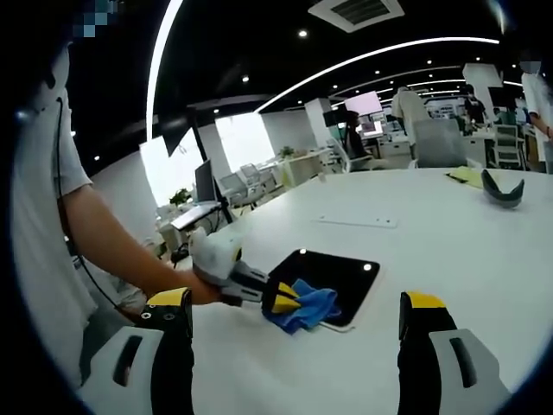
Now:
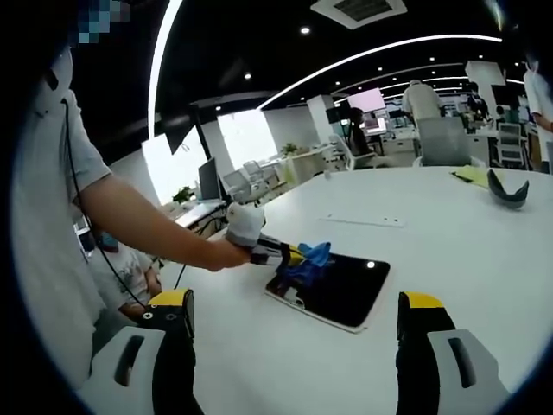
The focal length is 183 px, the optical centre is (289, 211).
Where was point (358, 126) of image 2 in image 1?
[354, 129]
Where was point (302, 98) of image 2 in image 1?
[300, 102]
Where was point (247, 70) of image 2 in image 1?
[245, 73]
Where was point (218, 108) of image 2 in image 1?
[216, 111]
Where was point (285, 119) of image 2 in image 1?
[283, 122]
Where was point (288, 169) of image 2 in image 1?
[285, 172]
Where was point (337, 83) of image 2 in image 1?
[334, 86]
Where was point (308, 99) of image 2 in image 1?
[306, 103]
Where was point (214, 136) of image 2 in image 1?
[212, 138]
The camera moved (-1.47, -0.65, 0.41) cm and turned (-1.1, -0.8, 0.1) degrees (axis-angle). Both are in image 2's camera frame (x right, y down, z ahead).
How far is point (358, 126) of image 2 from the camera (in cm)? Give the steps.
Match in image 1: (354, 129)
Lens distortion: too large to triangulate
Depth by eye ≈ 199.7 cm
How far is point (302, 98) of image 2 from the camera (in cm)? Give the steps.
Match in image 1: (300, 102)
Lens distortion: too large to triangulate
Depth by eye ≈ 545.1 cm
